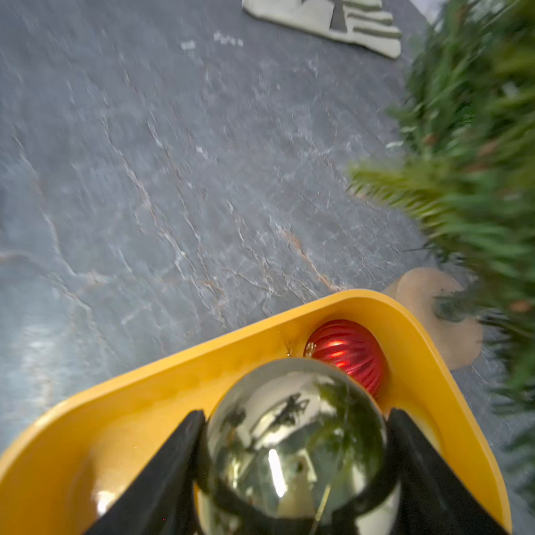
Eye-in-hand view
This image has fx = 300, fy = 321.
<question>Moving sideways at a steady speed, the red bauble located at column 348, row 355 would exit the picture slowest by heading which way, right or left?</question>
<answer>left</answer>
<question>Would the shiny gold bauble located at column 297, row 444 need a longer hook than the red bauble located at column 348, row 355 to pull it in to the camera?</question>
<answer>no</answer>
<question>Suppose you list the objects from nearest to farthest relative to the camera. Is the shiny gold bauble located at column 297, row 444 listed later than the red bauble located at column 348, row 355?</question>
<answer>no</answer>
